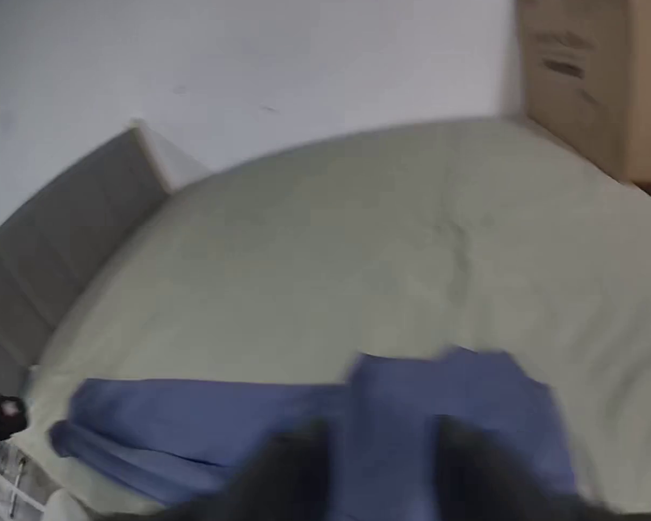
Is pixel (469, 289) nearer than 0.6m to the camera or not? Yep
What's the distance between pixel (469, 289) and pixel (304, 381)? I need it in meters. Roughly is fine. 0.23
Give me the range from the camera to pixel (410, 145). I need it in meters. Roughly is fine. 0.85
